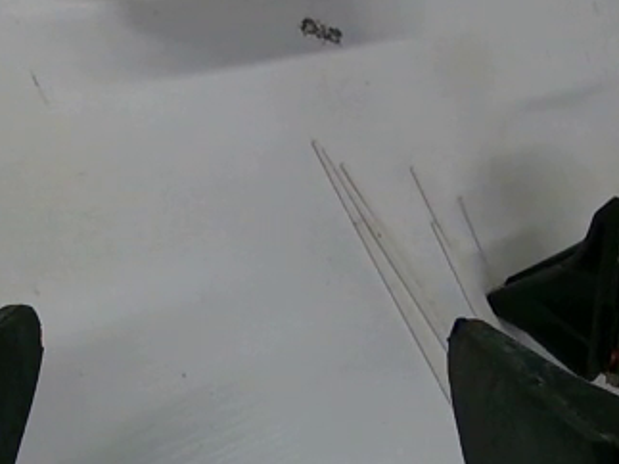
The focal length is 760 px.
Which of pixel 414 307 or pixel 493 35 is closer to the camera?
pixel 414 307

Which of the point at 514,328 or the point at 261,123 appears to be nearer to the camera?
the point at 261,123

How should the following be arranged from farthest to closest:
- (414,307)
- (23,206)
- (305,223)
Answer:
(414,307) → (305,223) → (23,206)

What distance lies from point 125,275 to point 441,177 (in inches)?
8.50

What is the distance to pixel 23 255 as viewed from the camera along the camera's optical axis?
1.034ft

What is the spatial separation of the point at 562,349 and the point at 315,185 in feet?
0.539

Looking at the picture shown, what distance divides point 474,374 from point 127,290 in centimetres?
23.3

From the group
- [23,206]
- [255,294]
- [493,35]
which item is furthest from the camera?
[493,35]

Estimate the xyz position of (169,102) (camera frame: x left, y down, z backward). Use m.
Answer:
(0.070, -0.065, -0.374)

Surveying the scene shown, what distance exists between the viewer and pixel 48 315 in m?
0.315

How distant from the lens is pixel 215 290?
14.26 inches

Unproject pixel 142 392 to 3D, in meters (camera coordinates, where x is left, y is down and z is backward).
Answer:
(0.074, 0.071, -0.329)

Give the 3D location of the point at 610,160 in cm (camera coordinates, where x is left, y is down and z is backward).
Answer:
(-22.3, -5.3, -57.2)

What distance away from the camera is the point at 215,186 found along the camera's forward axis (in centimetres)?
37.7

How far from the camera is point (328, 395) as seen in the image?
0.383 m

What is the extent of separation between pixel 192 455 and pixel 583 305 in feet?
0.708

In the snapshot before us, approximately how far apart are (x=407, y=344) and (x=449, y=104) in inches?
6.43

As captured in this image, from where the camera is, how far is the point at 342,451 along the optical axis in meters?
0.379

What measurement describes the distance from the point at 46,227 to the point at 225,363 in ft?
0.340

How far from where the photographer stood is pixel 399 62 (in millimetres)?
473

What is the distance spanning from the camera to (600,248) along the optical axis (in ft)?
1.216

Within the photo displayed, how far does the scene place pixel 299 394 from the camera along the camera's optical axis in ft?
1.227

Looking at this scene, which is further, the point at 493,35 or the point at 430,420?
the point at 493,35
